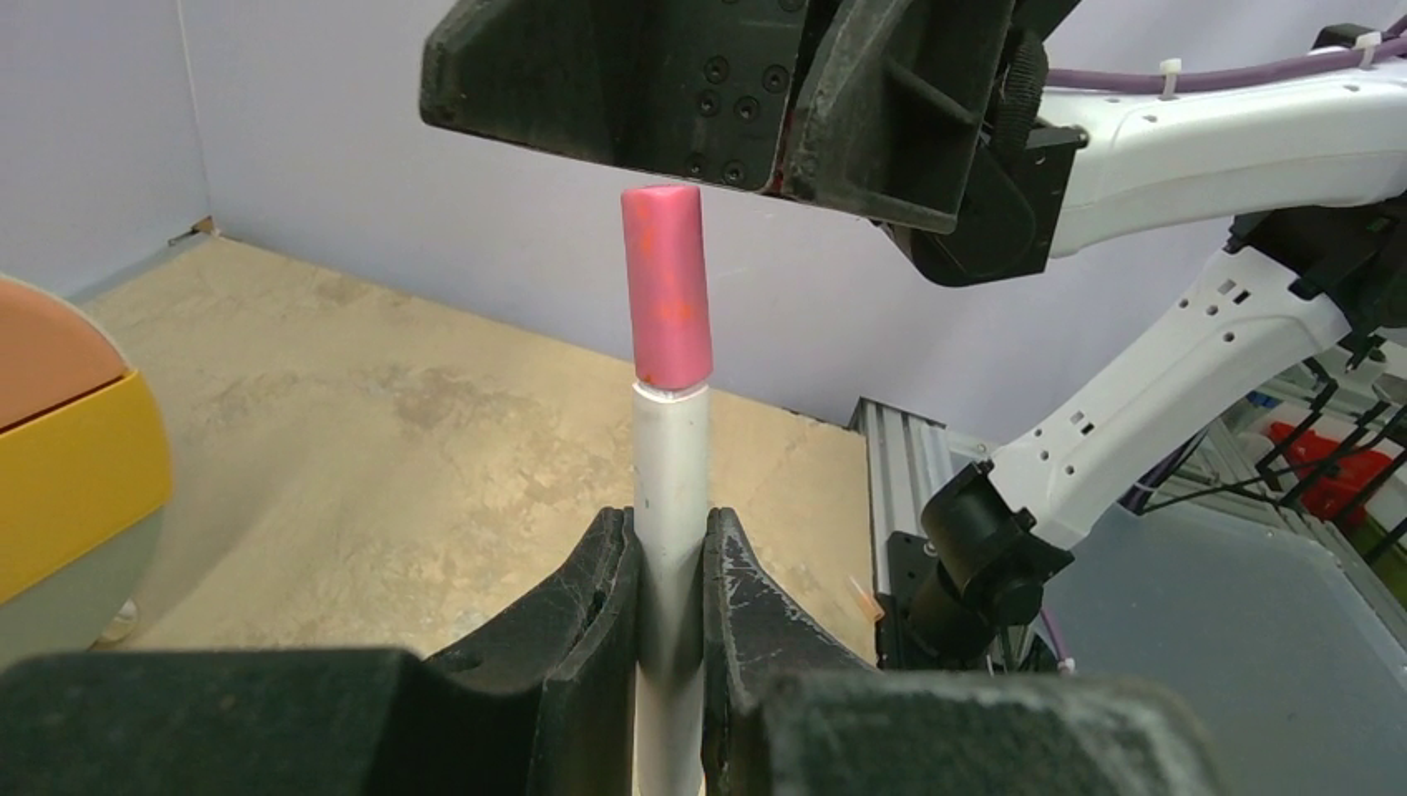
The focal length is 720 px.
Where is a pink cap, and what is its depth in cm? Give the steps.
Location: (661, 208)
Edge pixels: (660, 186), (675, 388)
Apparent size = sqrt((675 - 660)**2 + (388 - 186)**2) = 203 px
Actual size ~ 3.0 cm
Distance from the camera = focal length * actual size / apparent size = 720 * 3.0 / 203 = 10.6 cm
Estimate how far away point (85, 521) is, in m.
0.32
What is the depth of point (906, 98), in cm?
14.1
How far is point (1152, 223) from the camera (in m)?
0.30
